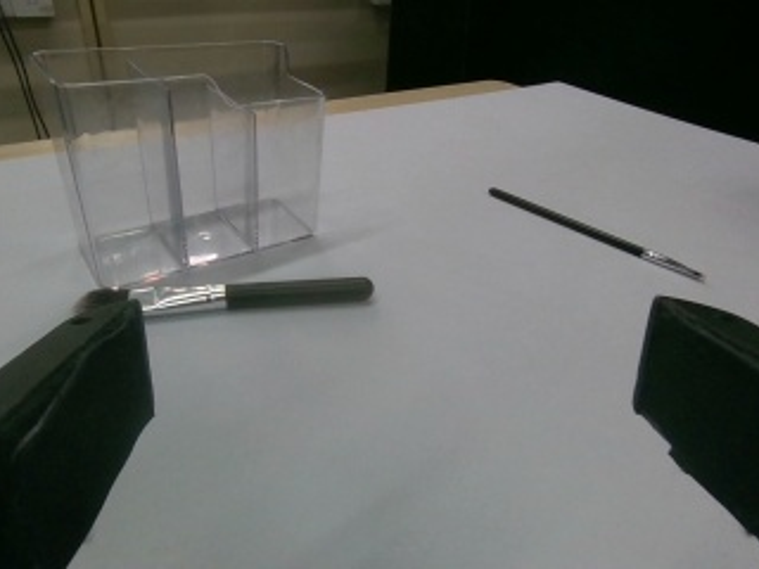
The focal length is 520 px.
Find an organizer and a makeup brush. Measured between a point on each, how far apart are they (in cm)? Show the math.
Organizer: pixel (186, 126), depth ≈ 23.2 cm
Makeup brush: pixel (321, 290), depth ≈ 25.9 cm
Offset in the image plane ≈ 9.6 cm
Depth offset = 25.9 − 23.2 = 2.7 cm
Straight-line distance = √(offset in the image plane² + depth offset²) = √(9.6² + 2.7²) = 10.0 cm
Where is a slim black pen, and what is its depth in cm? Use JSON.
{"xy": [577, 226], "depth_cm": 35.0}
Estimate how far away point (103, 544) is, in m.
0.158
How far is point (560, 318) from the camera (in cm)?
27.0
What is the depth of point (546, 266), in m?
0.311
